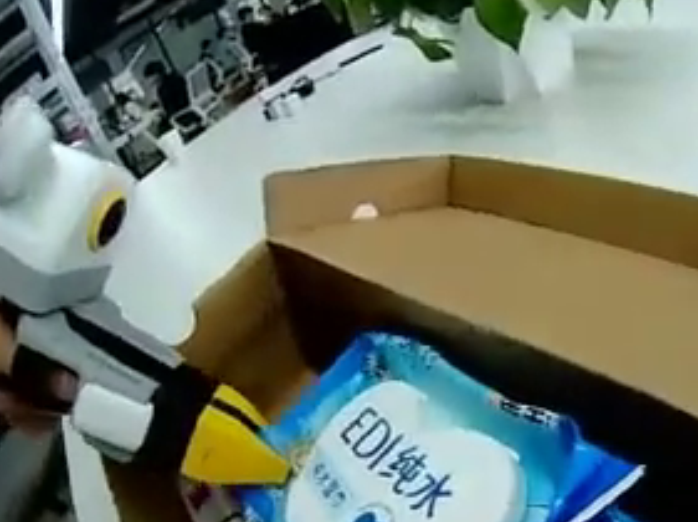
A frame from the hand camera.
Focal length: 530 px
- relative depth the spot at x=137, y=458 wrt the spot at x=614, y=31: -1.6 feet
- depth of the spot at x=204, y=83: 16.3 feet
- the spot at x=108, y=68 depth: 18.8 feet
